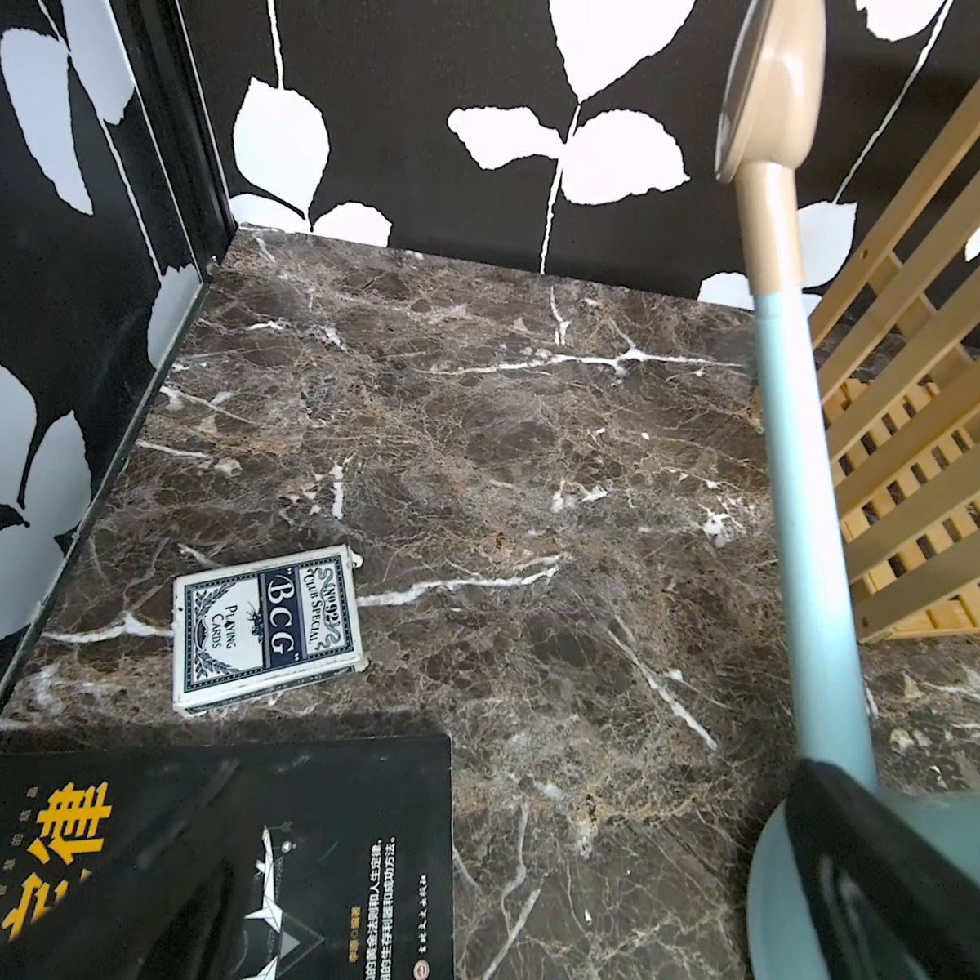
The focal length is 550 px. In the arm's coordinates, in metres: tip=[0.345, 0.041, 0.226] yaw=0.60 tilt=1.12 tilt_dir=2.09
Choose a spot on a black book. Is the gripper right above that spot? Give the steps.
Black book: at (341, 906)
Where the gripper would land: (451, 868)
Gap right in the picture ≈ -0.046 m
Gap up in the picture ≈ -0.013 m
Picture right, in the arm's axes = (cos(yaw), sin(yaw)) = (cos(0.60), sin(0.60)) = (0.825, 0.565)
Picture up, in the arm's axes = (-sin(yaw), cos(yaw)) = (-0.565, 0.825)
Move = gap right · picture right + gap up · picture up = -0.046 · (0.825, 0.565) + (-0.013) · (-0.565, 0.825) = (-0.031, -0.037) m
Target = tip + move = (0.345, 0.041) + (-0.031, -0.037) = (0.314, 0.004) m
Distance to move = √((-0.031)² + (-0.037)²) = 0.048 m
Lined up (within 0.02 m)? 0.048 ≥ 0.02, so no
